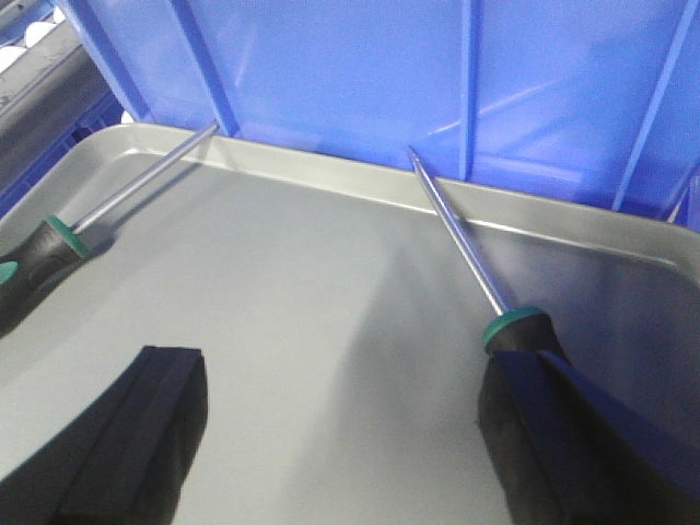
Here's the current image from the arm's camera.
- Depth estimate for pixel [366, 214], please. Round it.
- Looking through the camera, pixel [366, 214] is about 0.27 metres away.
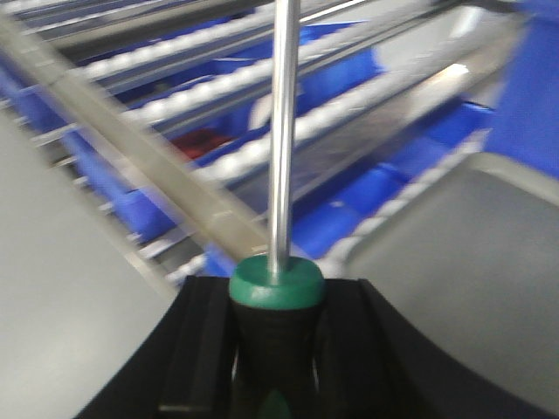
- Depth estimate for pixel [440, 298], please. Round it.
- Looking through the camera, pixel [440, 298] is about 0.33 metres away.
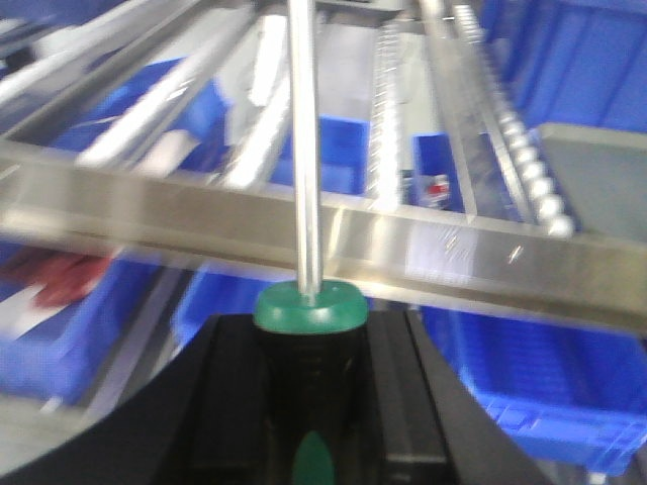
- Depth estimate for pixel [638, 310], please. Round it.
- Looking through the camera, pixel [638, 310] is about 0.44 metres away.
